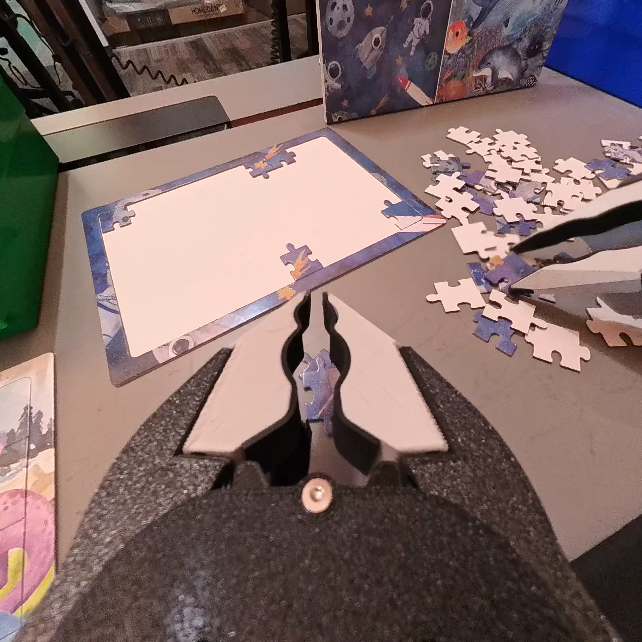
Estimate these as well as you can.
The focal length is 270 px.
Distance from camera to the puzzle tray at column 104, row 278 minus distance to the grey-brown table at column 148, row 400: what is it? 2.2 inches
depth of the illustrated box at column 427, row 55 12.7 inches
Compare the depth of the spot at column 148, row 164 and the spot at column 589, row 379; which is closer to the camera? the spot at column 589, row 379
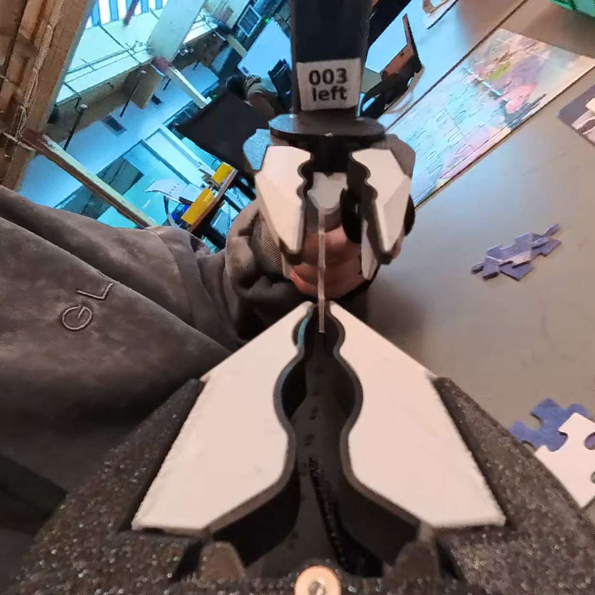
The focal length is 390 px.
depth of the grey sleeve at column 12, row 307 11.5 inches
Compare the depth of the spot at column 221, row 323 and the spot at column 116, row 428; which is closer to the camera? the spot at column 116, row 428
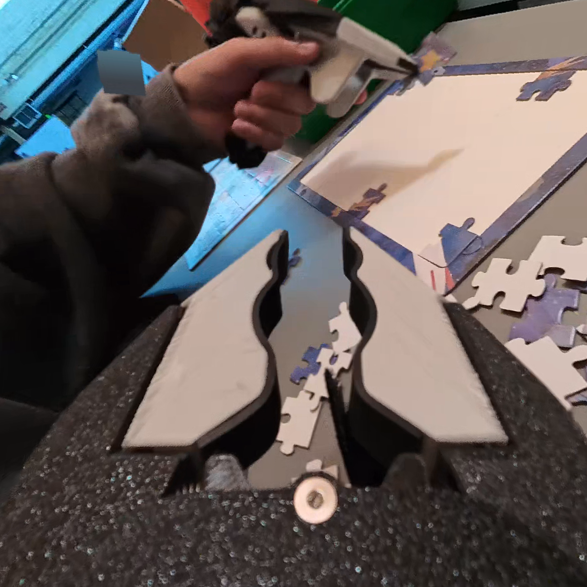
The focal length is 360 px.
depth of the spot at column 145, row 30 40.2 inches
Compare the depth of the spot at column 455, row 105 and the blue-bordered white puzzle tray at column 473, row 136; which is closer to the camera? the blue-bordered white puzzle tray at column 473, row 136
